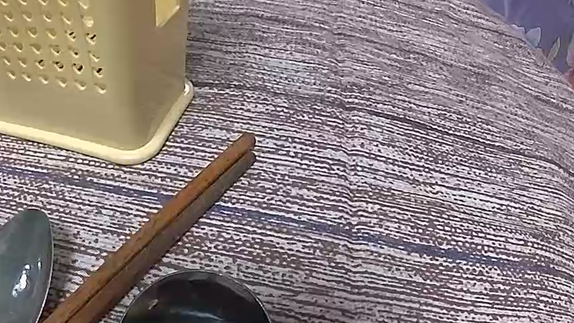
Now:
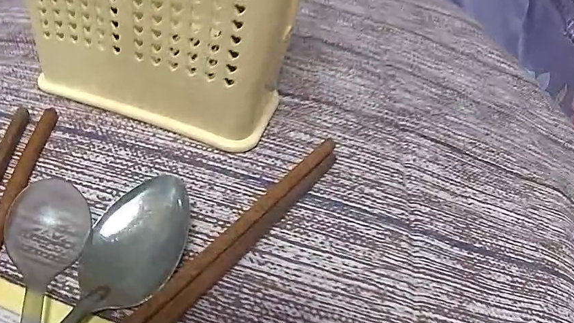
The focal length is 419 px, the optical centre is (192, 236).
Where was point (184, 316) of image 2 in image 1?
out of view
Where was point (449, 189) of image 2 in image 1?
[408, 176]
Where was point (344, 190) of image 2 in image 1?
[263, 196]
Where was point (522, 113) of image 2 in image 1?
[505, 73]
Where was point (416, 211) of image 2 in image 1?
[360, 212]
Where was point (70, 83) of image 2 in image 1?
out of view
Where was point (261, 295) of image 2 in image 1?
out of view
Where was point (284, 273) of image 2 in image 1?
hidden
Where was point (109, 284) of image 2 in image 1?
out of view
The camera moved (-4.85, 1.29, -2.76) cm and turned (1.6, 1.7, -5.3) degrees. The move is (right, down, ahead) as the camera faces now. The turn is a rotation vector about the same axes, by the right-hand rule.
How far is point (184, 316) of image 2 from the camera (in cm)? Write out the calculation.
Match in image 1: out of view, so can't triangulate
Estimated depth ≈ 15.0 cm
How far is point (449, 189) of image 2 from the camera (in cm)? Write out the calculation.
Match in image 1: (408, 176)
Lens distortion: too large to triangulate
Estimated depth ≈ 20.0 cm
